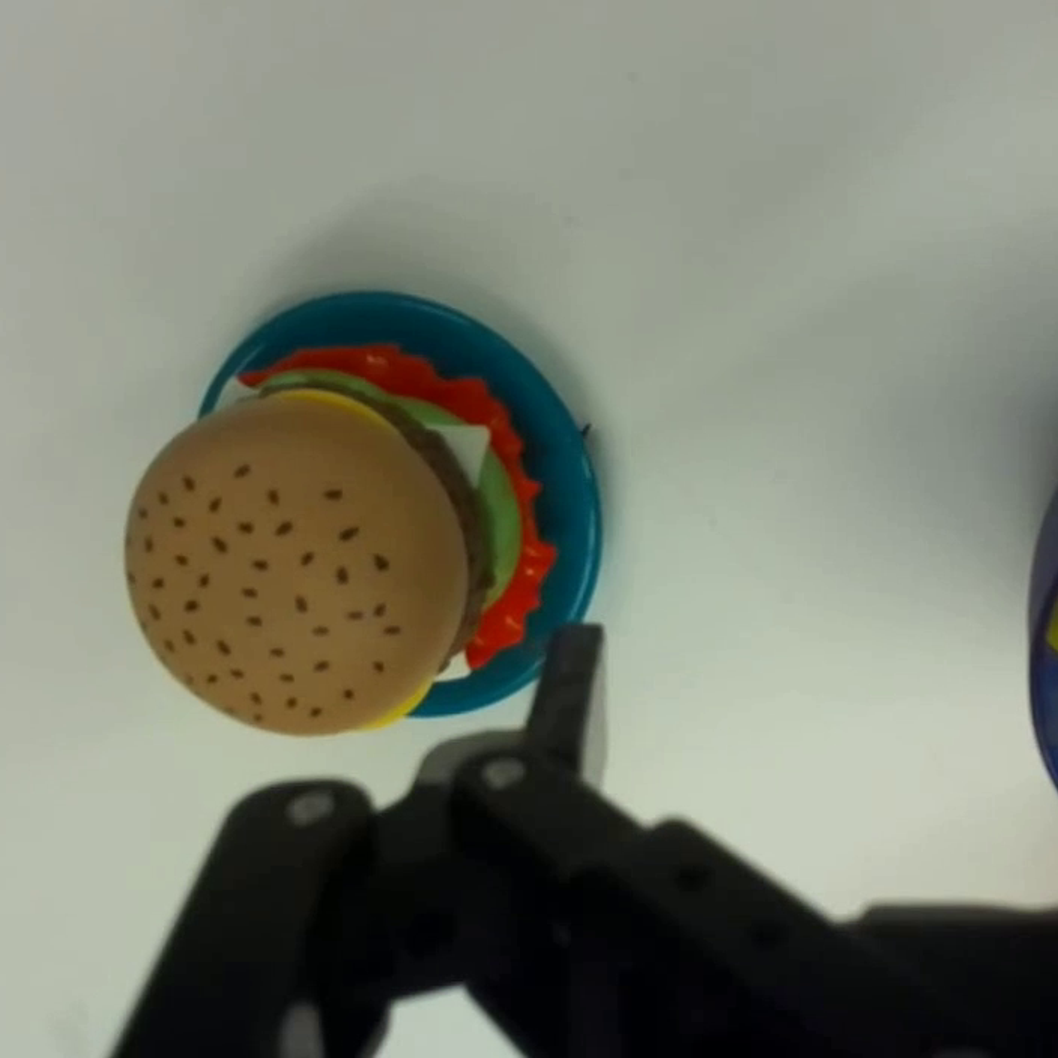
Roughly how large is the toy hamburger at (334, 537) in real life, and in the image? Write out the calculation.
Real size ≈ 8.0 cm
Edges: (129, 588), (542, 487)
Size in the image = sqrt((542 - 129)^2 + (588 - 487)^2) = 425 px
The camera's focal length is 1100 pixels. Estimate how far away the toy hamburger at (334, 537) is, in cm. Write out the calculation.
Depth = focal length * real size / size in the image = 1100 * 8.0 / 425 = 20.7 cm
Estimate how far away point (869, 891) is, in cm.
26.6
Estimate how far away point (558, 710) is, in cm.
13.0
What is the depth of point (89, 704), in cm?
29.0
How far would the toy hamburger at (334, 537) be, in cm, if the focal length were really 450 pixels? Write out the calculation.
Depth = focal length * real size / size in the image = 450 * 8.0 / 425 = 8.5 cm
